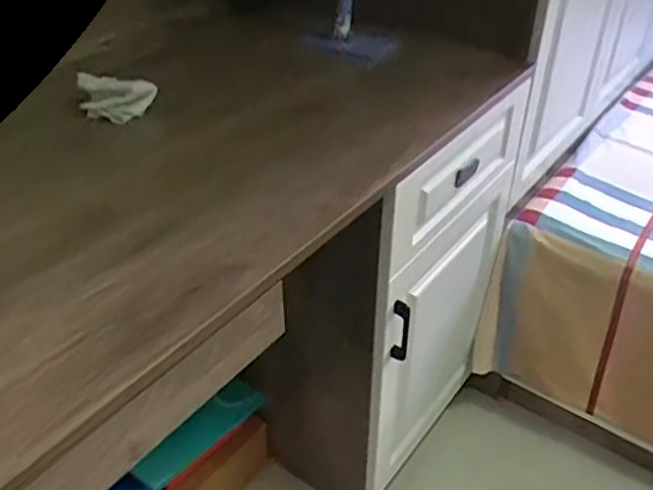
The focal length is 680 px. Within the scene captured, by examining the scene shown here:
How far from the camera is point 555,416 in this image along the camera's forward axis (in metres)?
1.435

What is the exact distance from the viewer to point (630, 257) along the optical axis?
123.0 centimetres

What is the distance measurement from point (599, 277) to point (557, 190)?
182mm

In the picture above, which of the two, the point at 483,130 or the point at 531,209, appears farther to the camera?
the point at 531,209

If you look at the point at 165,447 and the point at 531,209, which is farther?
the point at 531,209

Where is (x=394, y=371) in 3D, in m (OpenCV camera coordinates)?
(0.108, 0.201, 1.080)

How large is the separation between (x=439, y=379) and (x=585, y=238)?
477 millimetres

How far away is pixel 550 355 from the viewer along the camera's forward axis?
4.550ft

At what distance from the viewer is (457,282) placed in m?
1.421

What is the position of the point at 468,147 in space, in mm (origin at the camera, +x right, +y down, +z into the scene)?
(240, -165, 1148)

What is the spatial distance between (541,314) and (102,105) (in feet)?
3.008

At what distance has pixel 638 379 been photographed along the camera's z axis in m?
1.289

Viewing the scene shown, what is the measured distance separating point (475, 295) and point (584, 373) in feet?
0.857

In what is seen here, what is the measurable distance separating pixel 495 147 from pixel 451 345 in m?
0.529

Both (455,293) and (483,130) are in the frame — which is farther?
(455,293)

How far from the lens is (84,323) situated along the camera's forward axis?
1.913ft

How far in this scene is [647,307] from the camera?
3.837 feet

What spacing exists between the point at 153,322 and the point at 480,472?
3.837 feet

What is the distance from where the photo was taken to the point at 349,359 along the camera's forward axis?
1.208 m

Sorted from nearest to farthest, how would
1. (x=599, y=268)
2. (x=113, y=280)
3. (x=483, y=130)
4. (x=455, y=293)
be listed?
1. (x=113, y=280)
2. (x=483, y=130)
3. (x=599, y=268)
4. (x=455, y=293)

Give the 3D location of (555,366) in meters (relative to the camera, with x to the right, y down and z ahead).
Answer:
(0.468, 0.248, 1.386)

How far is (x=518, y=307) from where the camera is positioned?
1382 mm

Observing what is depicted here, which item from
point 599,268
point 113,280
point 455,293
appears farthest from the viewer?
point 455,293
